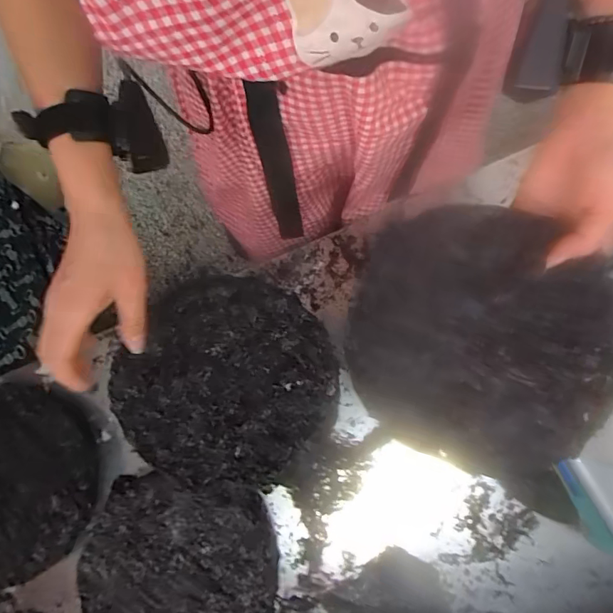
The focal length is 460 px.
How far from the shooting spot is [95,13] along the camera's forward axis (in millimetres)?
239

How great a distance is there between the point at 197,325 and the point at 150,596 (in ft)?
0.955

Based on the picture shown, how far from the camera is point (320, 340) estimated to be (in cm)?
46.3

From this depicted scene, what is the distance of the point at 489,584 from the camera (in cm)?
51.9

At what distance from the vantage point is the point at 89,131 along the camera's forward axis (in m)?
0.342

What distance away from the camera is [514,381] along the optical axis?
33.1cm

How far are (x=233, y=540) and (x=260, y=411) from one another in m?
0.159

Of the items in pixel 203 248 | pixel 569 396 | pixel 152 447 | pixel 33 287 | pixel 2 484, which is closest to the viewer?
pixel 569 396

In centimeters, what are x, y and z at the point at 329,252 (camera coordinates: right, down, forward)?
(3.0, -6.9, 58.7)

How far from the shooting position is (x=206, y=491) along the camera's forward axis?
0.436 metres

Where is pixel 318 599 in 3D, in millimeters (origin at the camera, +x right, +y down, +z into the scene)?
(14, 329, 530)

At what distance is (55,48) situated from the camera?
32.3 cm

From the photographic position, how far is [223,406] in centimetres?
45.1

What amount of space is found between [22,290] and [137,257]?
434mm

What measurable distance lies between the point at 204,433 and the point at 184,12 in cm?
34.6

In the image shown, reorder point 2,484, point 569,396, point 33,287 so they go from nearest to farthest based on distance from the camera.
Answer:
point 569,396, point 2,484, point 33,287

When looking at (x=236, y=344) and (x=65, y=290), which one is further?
(x=236, y=344)

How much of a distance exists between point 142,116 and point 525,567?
0.607 metres

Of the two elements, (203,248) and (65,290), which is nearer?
(65,290)

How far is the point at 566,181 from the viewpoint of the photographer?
1.031ft

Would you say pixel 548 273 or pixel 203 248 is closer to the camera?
pixel 548 273

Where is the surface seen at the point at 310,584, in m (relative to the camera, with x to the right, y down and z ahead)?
(0.005, 0.314, 0.533)

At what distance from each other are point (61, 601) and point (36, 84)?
54.0 cm
